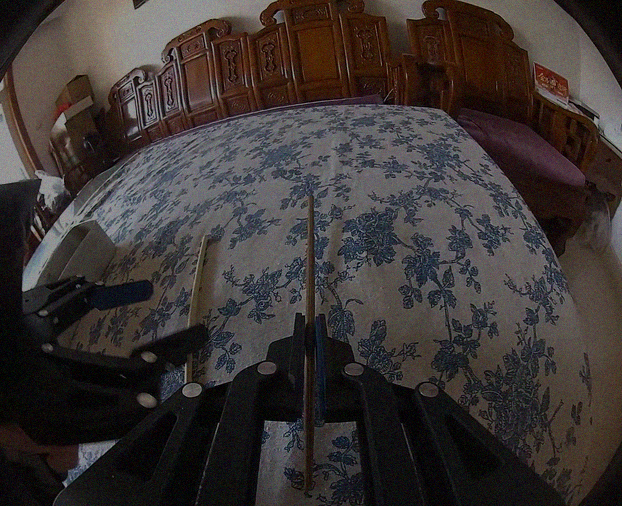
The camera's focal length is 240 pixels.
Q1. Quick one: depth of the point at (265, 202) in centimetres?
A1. 24.8 centimetres

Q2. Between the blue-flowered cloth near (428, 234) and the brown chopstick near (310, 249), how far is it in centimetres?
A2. 10.2 centimetres

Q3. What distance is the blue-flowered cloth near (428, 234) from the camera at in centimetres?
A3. 18.4 centimetres

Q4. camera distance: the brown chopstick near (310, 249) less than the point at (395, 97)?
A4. Yep

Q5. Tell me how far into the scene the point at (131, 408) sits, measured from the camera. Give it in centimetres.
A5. 6.3 centimetres

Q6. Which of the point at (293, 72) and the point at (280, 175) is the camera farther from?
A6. The point at (293, 72)

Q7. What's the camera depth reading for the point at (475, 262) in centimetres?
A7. 15.7 centimetres

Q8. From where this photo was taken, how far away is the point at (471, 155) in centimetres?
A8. 26.7 centimetres

